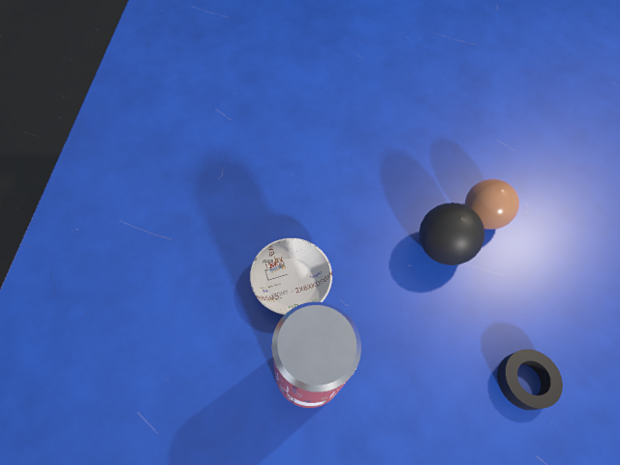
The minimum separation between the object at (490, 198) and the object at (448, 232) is 0.6 centimeters.
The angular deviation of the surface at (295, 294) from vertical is 90°.
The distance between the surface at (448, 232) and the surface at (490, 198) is 7.3 centimeters.
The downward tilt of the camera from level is 63°.
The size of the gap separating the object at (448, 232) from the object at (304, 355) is 13.7 centimeters.
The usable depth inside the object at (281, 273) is 1.9 centimeters.
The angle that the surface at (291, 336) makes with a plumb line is 90°.
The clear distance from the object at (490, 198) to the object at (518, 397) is 13.1 centimeters.
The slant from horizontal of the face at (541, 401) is 0°.
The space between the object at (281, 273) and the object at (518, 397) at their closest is 18.4 centimeters.
